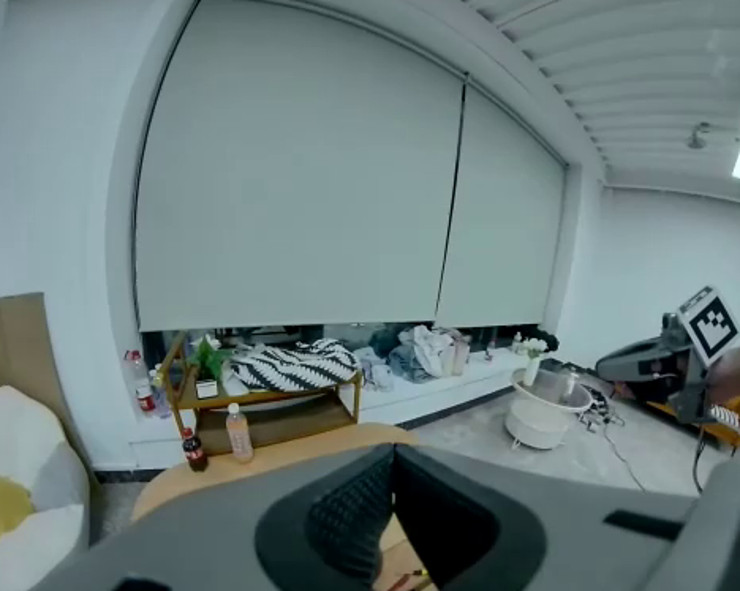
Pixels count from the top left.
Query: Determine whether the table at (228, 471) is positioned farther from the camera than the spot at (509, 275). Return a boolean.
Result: false
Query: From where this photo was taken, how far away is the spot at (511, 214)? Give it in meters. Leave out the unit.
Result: 1.86
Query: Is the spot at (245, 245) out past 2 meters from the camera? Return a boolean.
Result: false
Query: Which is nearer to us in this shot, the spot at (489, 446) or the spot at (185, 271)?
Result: spot at (185, 271)
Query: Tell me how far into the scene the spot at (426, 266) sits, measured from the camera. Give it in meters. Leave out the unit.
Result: 1.56
